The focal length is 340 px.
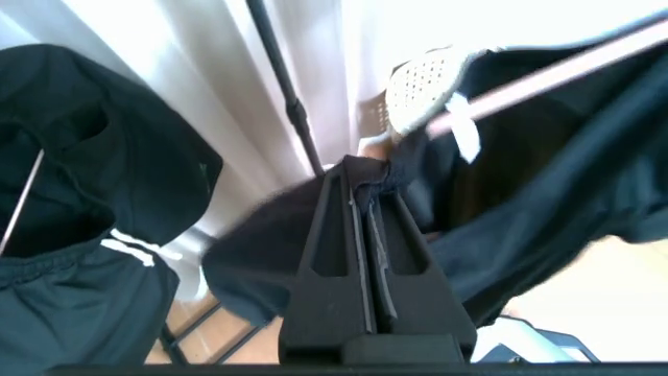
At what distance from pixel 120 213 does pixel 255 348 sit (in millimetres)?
881

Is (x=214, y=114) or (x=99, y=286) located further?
(x=214, y=114)

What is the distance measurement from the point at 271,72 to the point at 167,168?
30.3 centimetres

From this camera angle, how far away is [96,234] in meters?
0.45

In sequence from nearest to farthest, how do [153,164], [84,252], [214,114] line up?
1. [84,252]
2. [153,164]
3. [214,114]

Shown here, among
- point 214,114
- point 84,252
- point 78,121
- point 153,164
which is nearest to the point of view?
point 84,252

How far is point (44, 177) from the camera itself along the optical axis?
16.74 inches

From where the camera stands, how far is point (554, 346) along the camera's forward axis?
891 mm

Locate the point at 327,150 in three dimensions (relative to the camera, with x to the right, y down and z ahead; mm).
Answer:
(-17, -141, 1309)

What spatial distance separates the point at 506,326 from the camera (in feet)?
3.00

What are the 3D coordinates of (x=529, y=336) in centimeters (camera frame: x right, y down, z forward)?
(52.7, 39.7, 90.1)

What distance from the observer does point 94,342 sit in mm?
471

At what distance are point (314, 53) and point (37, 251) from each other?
2.246 ft

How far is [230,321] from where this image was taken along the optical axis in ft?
4.11

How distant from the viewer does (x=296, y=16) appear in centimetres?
75.8

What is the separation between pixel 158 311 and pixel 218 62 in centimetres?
50.8

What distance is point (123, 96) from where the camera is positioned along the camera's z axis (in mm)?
553

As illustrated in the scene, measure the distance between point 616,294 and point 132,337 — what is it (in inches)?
55.35

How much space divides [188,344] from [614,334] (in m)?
1.44

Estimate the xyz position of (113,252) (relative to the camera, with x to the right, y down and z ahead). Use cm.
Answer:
(-30.0, 8.9, 46.7)

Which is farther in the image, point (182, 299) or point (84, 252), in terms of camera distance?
point (182, 299)

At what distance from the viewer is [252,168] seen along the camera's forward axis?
40.23 inches

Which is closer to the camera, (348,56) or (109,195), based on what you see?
(109,195)
